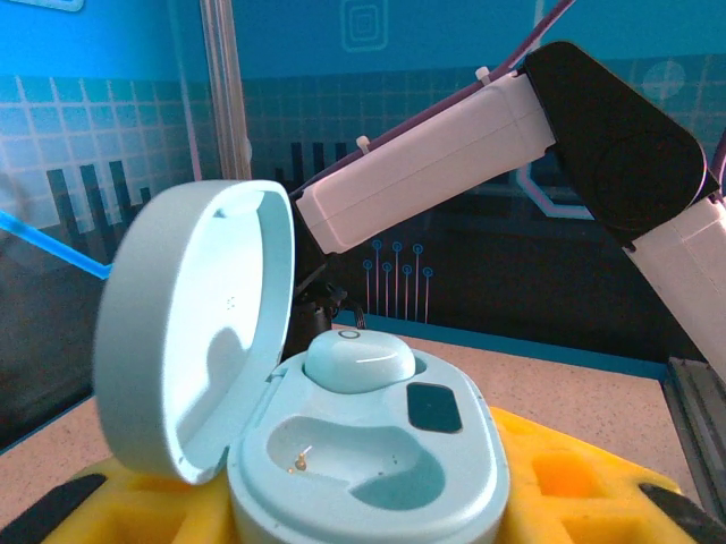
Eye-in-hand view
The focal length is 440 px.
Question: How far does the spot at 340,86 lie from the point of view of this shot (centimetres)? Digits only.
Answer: 69.8

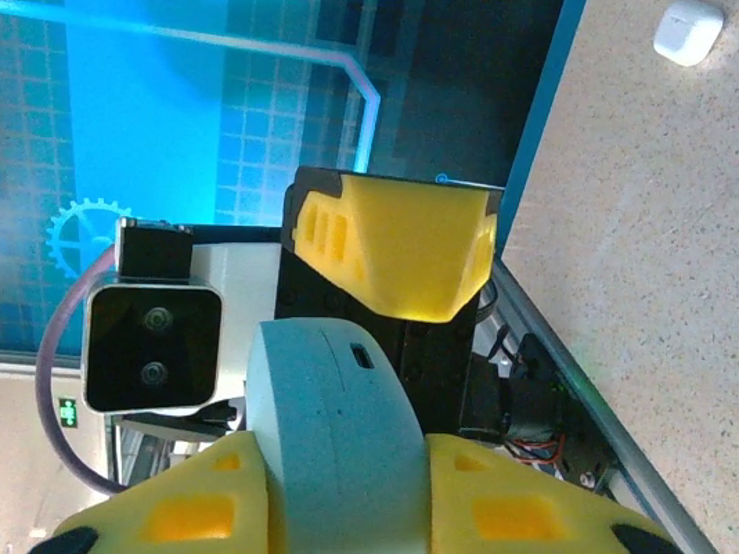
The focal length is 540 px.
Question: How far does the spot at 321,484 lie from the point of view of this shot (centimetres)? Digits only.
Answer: 7.7

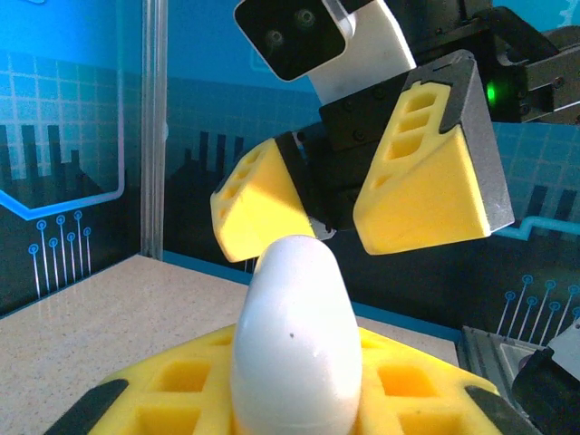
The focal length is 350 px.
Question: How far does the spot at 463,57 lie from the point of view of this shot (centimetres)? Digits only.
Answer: 12.7

